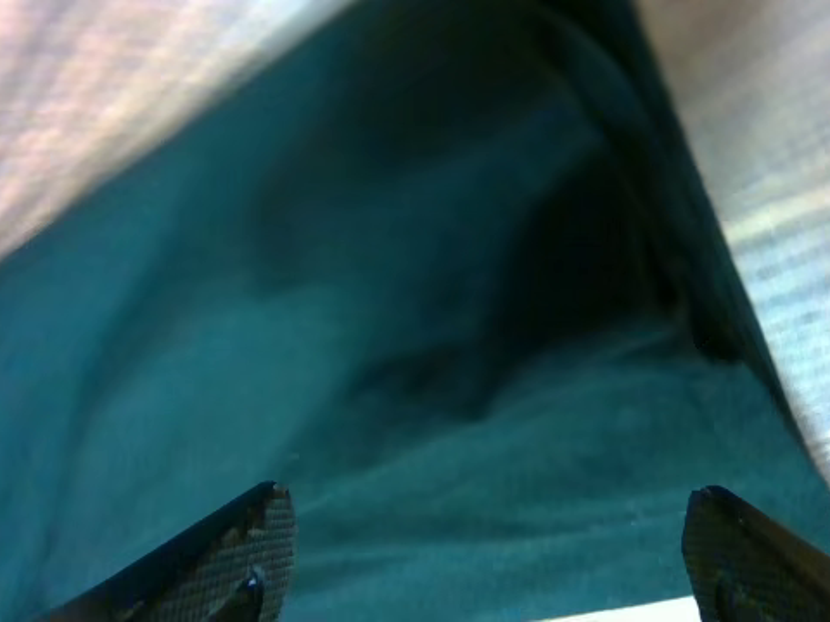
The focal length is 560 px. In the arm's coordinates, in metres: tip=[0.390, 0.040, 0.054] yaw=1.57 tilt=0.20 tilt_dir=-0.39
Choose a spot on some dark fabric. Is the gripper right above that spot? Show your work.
Dark fabric: at (341, 310)
Going straight down, the gripper lands at: (506, 312)
Error right in the picture ≈ -0.046 m
Error up in the picture ≈ -0.008 m
Picture right, in the arm's axes = (cos(yaw), sin(yaw)) = (cos(1.57), sin(1.57)) = (0.001, 1.000)
Picture up, in the arm's axes = (-sin(yaw), cos(yaw)) = (-1.000, 0.001)
Move = error right × picture right + error up × picture up = -0.046 × (0.001, 1.000) + (-0.008) × (-1.000, 0.001) = (0.008, -0.046) m
Goal = tip + move = (0.390, 0.040) + (0.008, -0.046) = (0.398, -0.006) m
Distance to move = √(0.008² + (-0.046)²) = 0.047 m
Lined up (within 0.02 m)? 0.047 ≥ 0.02, so no
